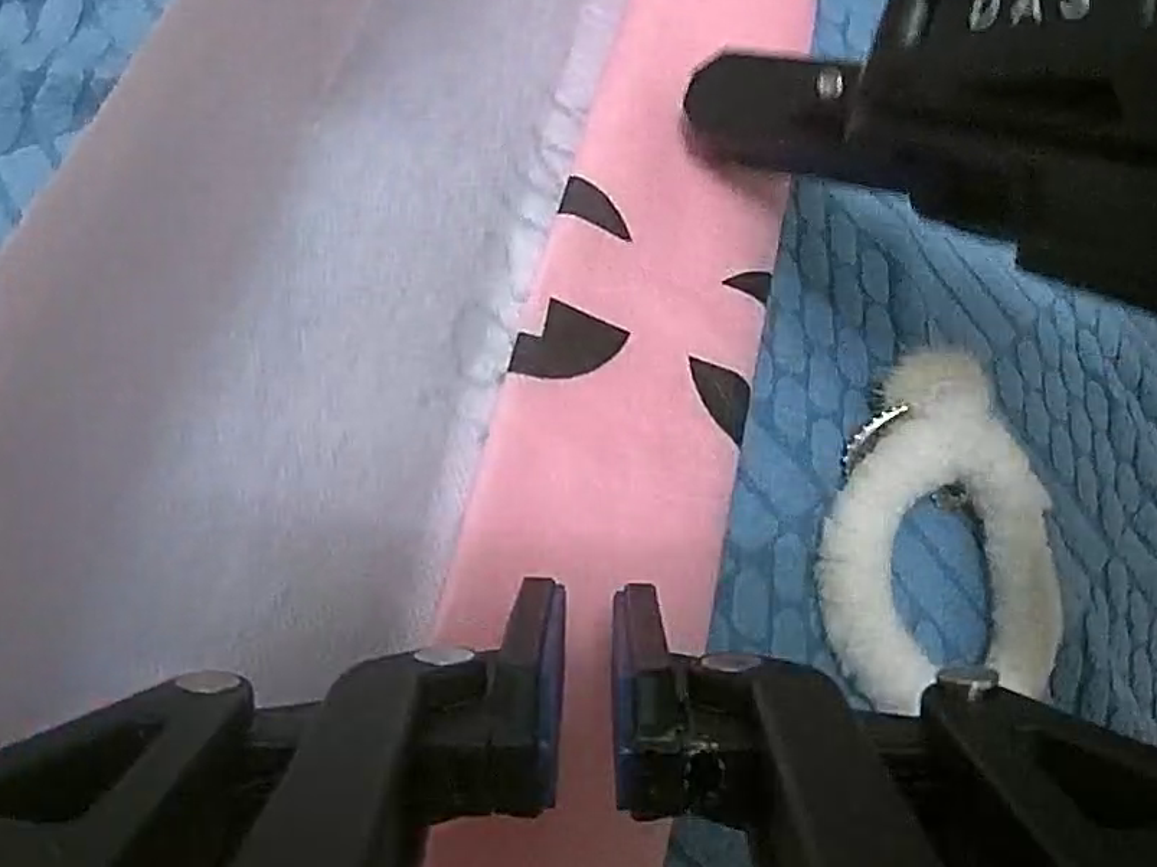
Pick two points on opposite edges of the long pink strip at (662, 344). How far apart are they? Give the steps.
Real size ≈ 4.2 cm
Opposite edges: (522, 318), (757, 362)
Size in the image = √((757 − 522)² + (362 − 318)²) = 239 px
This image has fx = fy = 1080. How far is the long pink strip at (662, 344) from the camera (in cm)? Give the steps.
Depth = focal length × real size / size in the image = 1080 × 4.2 / 239 = 19.0 cm
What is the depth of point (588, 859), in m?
0.146
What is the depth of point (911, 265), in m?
0.250
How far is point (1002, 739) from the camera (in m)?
0.083
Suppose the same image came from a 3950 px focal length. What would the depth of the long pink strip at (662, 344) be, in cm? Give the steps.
Depth = focal length × real size / size in the image = 3950 × 4.2 / 239 = 69.4 cm
